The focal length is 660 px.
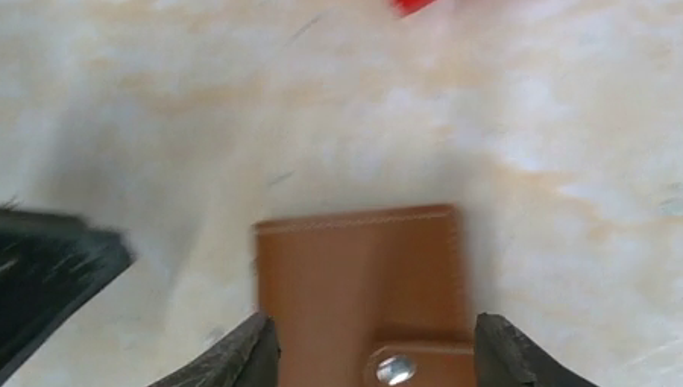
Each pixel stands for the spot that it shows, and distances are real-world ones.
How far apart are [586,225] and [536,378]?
0.14 m

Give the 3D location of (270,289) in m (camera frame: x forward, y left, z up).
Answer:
(0.232, 0.024, -0.034)

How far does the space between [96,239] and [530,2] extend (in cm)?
16.5

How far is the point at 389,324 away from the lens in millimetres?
218

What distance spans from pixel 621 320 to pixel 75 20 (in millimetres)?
236

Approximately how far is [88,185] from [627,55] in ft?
0.68

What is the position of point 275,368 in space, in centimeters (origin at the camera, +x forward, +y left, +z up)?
(13.9, 1.4, -3.7)

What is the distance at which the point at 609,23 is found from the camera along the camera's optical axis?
224mm

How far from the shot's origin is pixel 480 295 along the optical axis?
0.23 metres

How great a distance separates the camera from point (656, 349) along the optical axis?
8.34 inches

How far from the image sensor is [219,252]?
0.823 feet

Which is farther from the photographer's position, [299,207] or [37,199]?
[37,199]

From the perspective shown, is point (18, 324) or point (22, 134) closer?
point (18, 324)

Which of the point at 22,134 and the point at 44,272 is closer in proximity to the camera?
the point at 44,272

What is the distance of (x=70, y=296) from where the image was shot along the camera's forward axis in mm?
200

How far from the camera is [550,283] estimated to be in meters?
0.22

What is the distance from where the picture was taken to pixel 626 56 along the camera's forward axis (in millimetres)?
222

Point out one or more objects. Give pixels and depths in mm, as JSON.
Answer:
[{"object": "card holder", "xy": [343, 299], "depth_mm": 223}]
